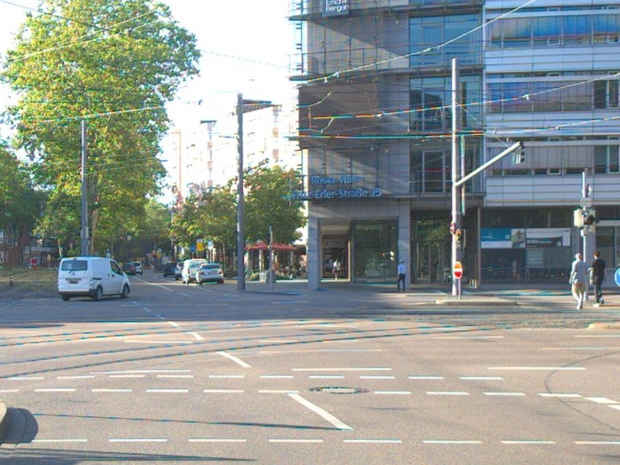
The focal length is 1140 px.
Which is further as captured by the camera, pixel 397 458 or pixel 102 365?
pixel 102 365

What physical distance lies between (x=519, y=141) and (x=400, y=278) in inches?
367

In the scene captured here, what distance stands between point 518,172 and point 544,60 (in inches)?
244

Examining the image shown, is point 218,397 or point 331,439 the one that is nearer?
point 331,439

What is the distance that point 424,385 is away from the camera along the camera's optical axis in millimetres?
15055

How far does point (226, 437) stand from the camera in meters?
10.2

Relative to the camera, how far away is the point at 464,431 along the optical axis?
35.8ft

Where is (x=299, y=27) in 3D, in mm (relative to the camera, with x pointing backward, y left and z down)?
(-64530, 631, -11033)

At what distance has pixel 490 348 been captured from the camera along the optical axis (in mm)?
20656

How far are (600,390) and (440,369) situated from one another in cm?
282

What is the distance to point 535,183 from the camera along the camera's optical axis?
202 ft

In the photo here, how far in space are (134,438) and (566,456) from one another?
3707 mm

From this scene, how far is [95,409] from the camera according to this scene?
39.8 ft

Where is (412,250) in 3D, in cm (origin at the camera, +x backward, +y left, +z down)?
(-7359, -647, 106)

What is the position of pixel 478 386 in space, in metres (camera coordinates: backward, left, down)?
(-14.84, -2.16, 1.89)

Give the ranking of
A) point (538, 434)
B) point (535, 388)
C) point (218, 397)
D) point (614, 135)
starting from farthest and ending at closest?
point (614, 135) > point (535, 388) > point (218, 397) > point (538, 434)

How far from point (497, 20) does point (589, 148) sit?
317 inches

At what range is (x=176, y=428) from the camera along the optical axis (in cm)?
1083

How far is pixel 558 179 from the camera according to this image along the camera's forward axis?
2422 inches

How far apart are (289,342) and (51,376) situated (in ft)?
24.6

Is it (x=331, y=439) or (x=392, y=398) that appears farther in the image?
(x=392, y=398)

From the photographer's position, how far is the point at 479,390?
14.4 m

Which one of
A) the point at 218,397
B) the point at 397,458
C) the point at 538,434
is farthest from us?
the point at 218,397
